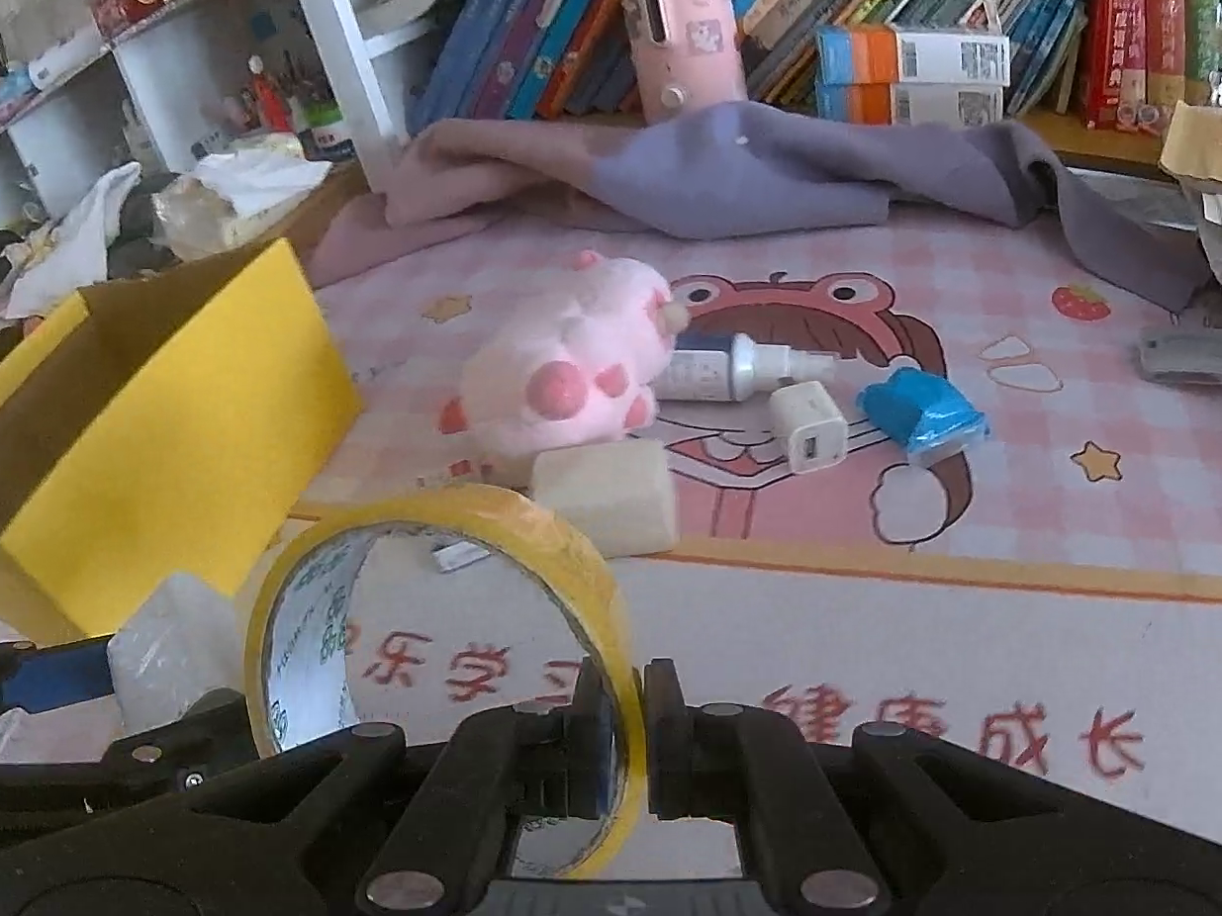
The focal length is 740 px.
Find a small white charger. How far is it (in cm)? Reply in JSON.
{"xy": [810, 426], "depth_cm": 29.8}
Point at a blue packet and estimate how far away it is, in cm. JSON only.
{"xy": [924, 416], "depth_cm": 29.3}
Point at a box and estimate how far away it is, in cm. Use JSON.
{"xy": [152, 416], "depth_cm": 27.7}
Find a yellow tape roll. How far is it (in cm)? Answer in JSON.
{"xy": [439, 614], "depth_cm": 30.0}
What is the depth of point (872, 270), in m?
0.416
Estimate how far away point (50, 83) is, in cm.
71.4
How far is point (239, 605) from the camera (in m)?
0.325
